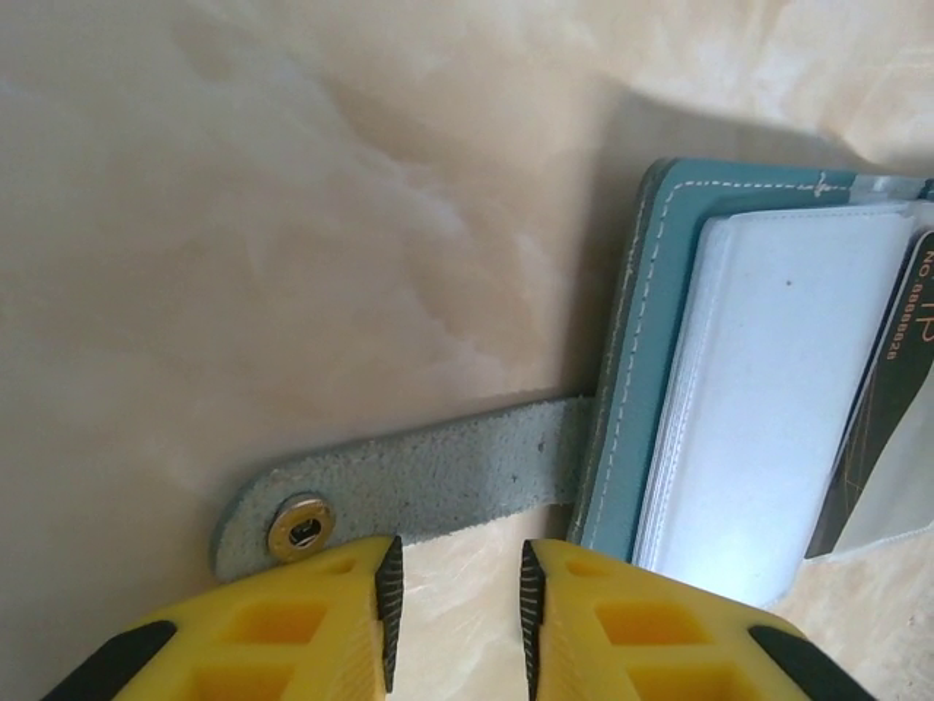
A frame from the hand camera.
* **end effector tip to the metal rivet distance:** 28 mm
